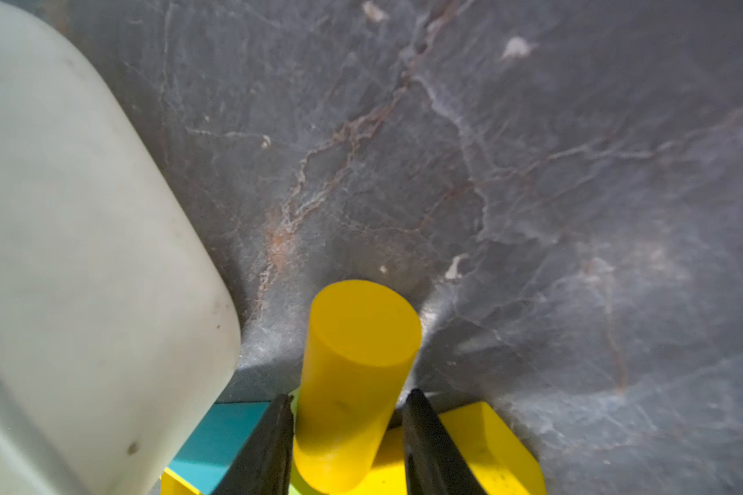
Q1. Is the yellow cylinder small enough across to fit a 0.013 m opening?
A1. nope

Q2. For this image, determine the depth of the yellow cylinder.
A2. 0.078 m

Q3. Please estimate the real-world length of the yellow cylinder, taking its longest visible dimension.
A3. 0.063 m

